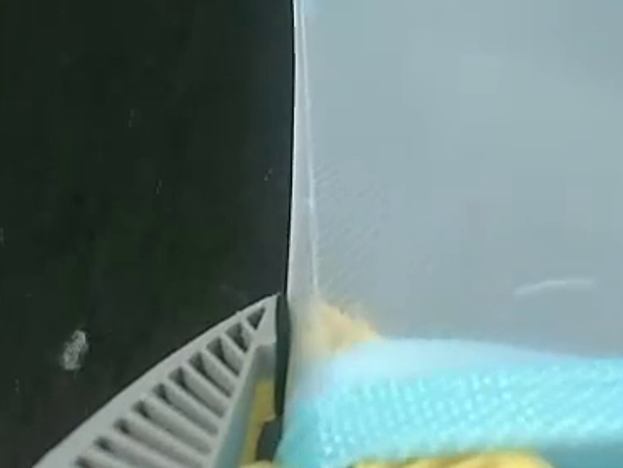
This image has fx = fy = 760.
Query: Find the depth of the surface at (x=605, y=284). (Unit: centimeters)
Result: around 21.4 cm
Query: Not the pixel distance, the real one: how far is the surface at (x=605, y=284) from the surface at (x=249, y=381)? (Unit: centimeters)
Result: around 13.6 cm
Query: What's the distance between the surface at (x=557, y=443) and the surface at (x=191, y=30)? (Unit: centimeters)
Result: around 19.8 cm
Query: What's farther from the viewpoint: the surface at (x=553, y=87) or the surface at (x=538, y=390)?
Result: the surface at (x=553, y=87)
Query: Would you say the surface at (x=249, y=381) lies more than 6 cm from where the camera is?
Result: yep
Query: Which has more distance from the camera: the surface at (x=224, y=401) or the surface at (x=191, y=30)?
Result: the surface at (x=191, y=30)
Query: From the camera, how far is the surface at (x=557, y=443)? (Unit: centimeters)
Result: around 9.2 cm
